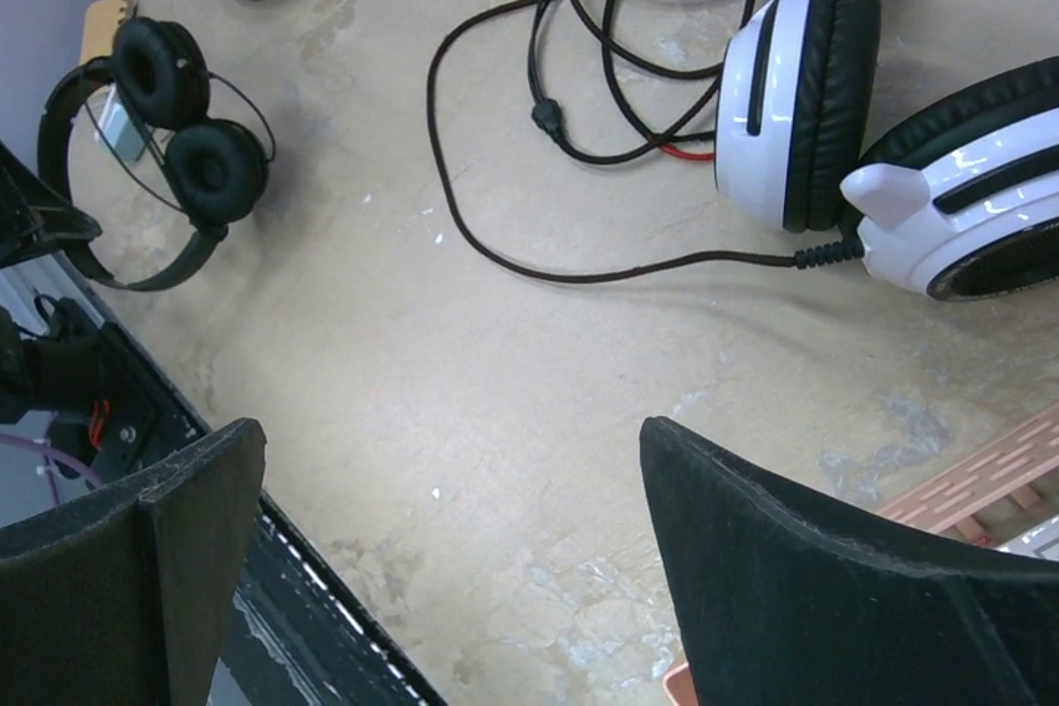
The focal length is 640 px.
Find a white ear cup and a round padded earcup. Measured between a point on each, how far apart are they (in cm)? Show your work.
White ear cup: pixel (750, 155), depth ≈ 25.2 cm
Round padded earcup: pixel (811, 168), depth ≈ 24.0 cm
Difference in the image plane ≈ 2.0 cm
Depth difference = 25.2 - 24.0 = 1.2 cm
Straight-line distance = √(difference in the image plane² + depth difference²) = √(2.0² + 1.2²) = 2.3 cm
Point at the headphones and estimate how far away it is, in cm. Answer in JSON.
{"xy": [950, 199], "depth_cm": 21.2}
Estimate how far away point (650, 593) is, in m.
0.336
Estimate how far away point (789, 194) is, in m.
0.251
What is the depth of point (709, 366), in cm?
33.0
